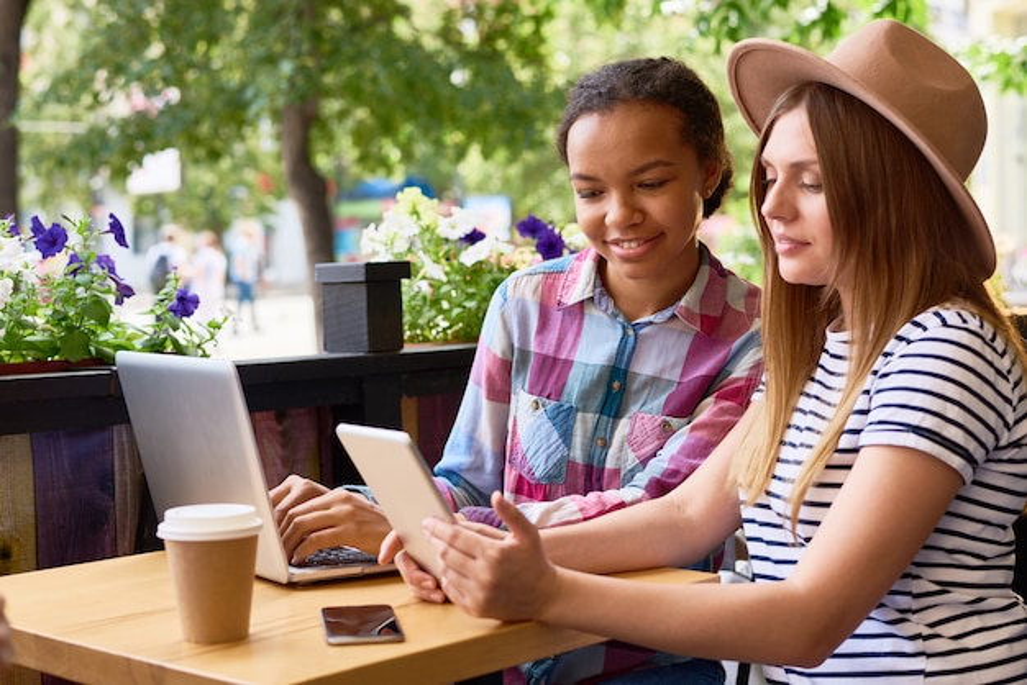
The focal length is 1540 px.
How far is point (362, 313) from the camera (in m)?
3.45
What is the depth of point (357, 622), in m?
1.95
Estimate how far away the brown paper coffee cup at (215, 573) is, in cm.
188.8
